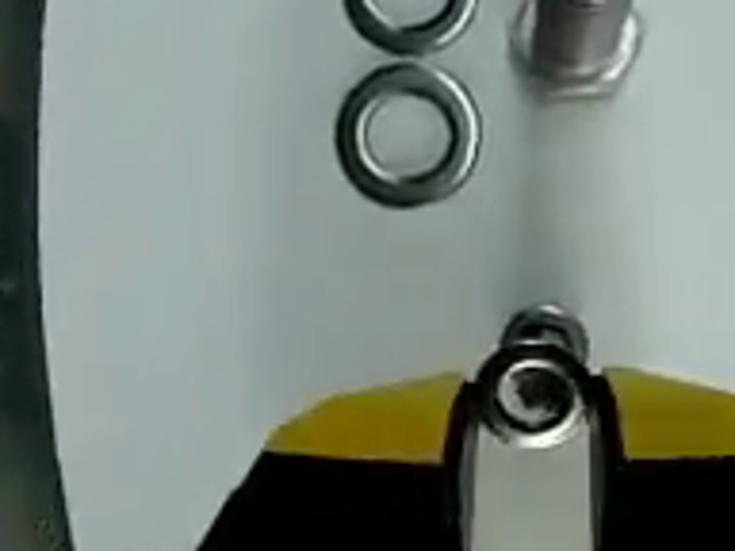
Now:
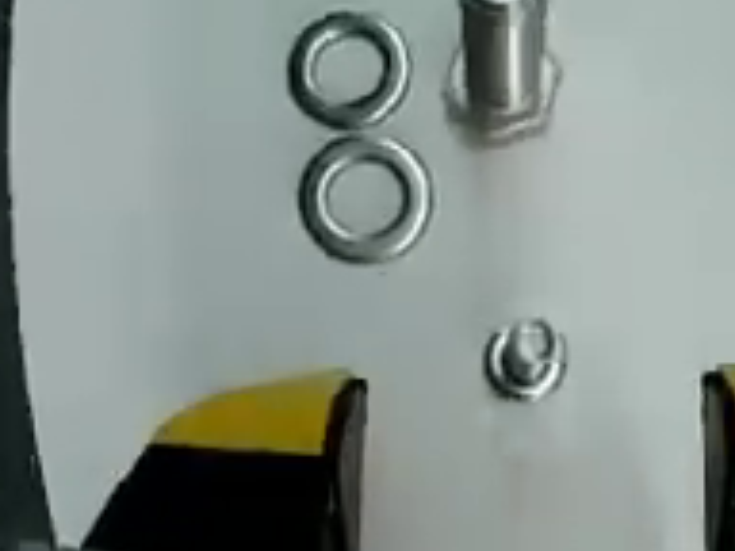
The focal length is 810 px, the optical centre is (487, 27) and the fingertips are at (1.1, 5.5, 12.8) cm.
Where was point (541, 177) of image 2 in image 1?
[604, 146]
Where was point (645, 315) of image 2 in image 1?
[692, 306]
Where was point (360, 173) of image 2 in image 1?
[407, 107]
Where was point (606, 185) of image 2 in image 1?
[669, 159]
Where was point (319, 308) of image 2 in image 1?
[345, 248]
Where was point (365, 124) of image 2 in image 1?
[422, 50]
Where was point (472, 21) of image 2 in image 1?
[548, 2]
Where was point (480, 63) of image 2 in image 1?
[552, 33]
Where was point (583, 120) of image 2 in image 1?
[659, 86]
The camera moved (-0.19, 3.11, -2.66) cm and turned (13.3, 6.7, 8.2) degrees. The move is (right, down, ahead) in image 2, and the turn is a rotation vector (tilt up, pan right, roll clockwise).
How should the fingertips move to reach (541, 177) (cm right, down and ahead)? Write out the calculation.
In image 1: (604, 146)
Lens distortion: small
With the camera's turn undone = (604, 146) rotated by (-13.3, -6.7, -8.2) degrees = (543, 333)
Disparity in y = 333 - 177 = 156 px
Pixels from centre = 333 - 27 = 306 px
Depth = (focal length · move down - pixels from centre · move ahead) / disparity = (810 · 3.11 - 306 · (-2.66)) / 156 = (2519.1 - (-813.96)) / 156 = 3333.06 / 156 = 21.4 cm
Right of the camera = (x - centre x) · depth / focal length = (541 - 487) · 21.4 / 810 = 1.4 cm
Down from the camera = (y - centre y) · depth / focal length = (177 - 27) · 21.4 / 810 = 4.0 cm
From the fingertips = (right, down, depth) - fingertips = (1.4, 4.0, 21.4) - (1.1, 5.5, 12.8) = (0.3, -1.5, 8.6) cm
If I closed now, would that point be between the fingertips? no
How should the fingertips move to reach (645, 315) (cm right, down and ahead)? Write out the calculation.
In image 1: (692, 306)
Lens distortion: large, but it has little effect on this depth
With the camera's turn undone = (692, 306) rotated by (-13.3, -6.7, -8.2) degrees = (665, 497)
Disparity in y = 497 - 315 = 182 px
Pixels from centre = 497 - 27 = 470 px
Depth = (focal length · move down - pixels from centre · move ahead) / disparity = (810 · 3.11 - 470 · (-2.66)) / 182 = (2519.1 - (-1250.2)) / 182 = 3769.3 / 182 = 20.7 cm
Right of the camera ≈ 4.3 cm
Down from the camera ≈ 7.8 cm
From the fingertips = (right, down, depth) - fingertips = (4.3, 7.8, 20.7) - (1.1, 5.5, 12.8) = (3.2, 2.3, 7.9) cm
If I closed now, would that point be between the fingertips? no
